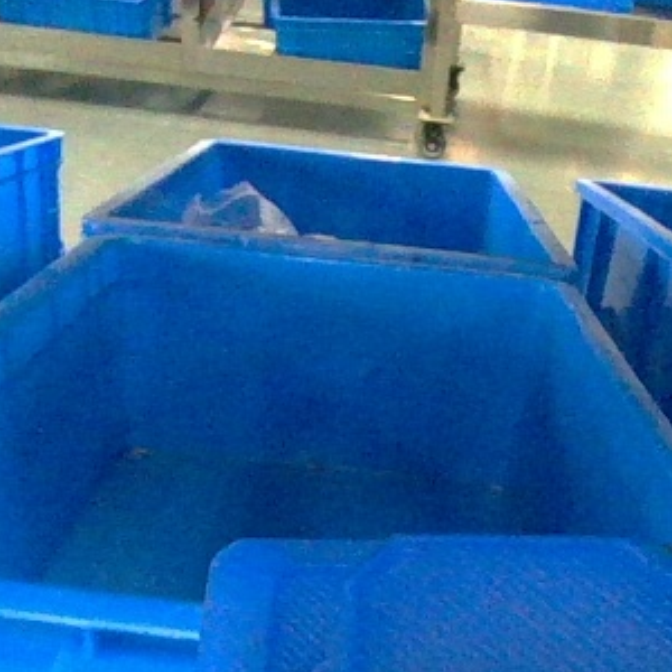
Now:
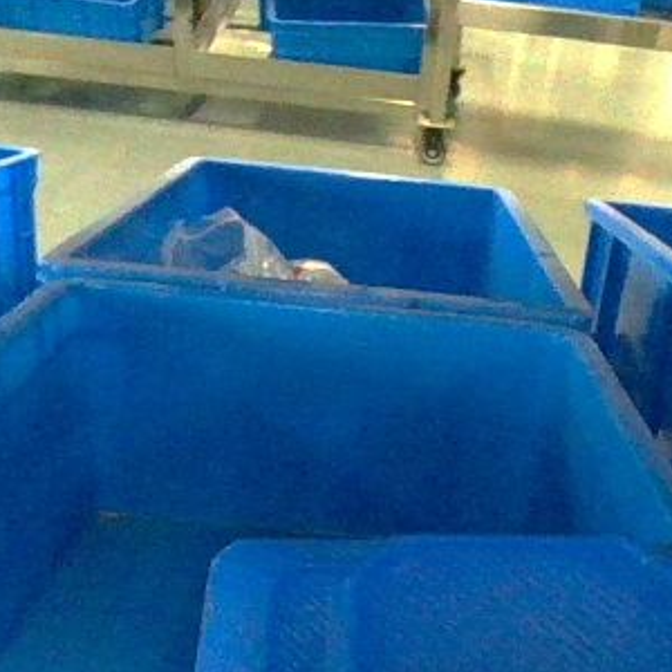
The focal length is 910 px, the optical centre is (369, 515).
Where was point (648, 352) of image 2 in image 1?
[632, 313]
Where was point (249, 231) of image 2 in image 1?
[264, 203]
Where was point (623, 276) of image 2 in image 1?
[611, 248]
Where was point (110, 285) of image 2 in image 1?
[145, 240]
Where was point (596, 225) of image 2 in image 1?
[586, 203]
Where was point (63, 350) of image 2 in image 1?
[104, 295]
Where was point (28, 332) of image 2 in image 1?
[77, 274]
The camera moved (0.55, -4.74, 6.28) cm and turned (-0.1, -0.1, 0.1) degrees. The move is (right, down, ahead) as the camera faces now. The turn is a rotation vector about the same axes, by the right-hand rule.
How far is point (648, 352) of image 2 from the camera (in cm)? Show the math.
Match in image 1: (632, 313)
Lens distortion: small
With the camera's turn undone = (632, 313) rotated by (0.1, 0.1, -0.1) degrees = (633, 311)
Shift in y = 311 - 352 = -41 px
Pixels from centre = 311 - 515 = -204 px
Depth = (focal length · move down - pixels from centre · move ahead) / shift = (910 · (-4.74) - (-204) · 6.28) / (-41) = (-4313.4 - (-1281.12)) / (-41) = -3032.28 / (-41) = 74.0 cm
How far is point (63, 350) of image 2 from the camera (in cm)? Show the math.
Match in image 1: (104, 295)
Lens distortion: small
With the camera's turn undone = (104, 295) rotated by (0.1, 0.1, -0.1) degrees = (105, 294)
Shift in y = 294 - 350 = -56 px
Pixels from centre = 294 - 515 = -221 px
Depth = (focal length · move down - pixels from centre · move ahead) / shift = (910 · (-4.74) - (-221) · 6.28) / (-56) = (-4313.4 - (-1387.88)) / (-56) = -2925.52 / (-56) = 52.2 cm
